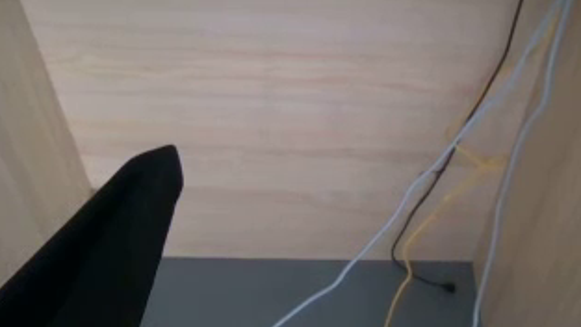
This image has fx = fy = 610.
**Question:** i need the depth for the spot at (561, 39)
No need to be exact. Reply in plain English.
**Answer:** About 80cm from the camera.

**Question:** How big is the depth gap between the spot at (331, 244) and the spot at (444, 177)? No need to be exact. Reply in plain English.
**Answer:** It's 16cm deeper.

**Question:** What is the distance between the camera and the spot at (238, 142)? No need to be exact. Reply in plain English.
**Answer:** Roughly 104cm from the viewpoint.

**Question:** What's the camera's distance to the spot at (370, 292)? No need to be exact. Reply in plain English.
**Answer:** Looks like 120cm.

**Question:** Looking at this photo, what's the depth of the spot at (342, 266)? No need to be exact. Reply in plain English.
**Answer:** Depth: 124cm.

